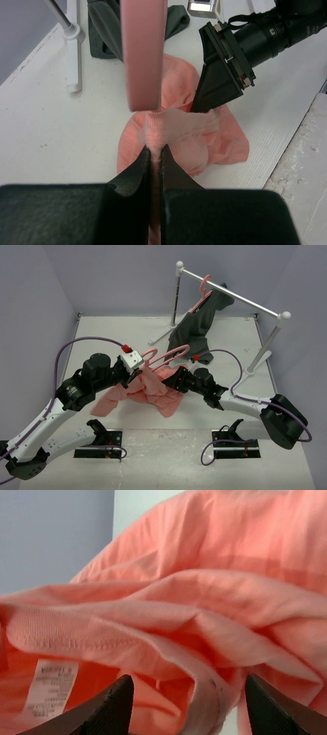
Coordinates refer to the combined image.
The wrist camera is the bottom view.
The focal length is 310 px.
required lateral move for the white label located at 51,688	left
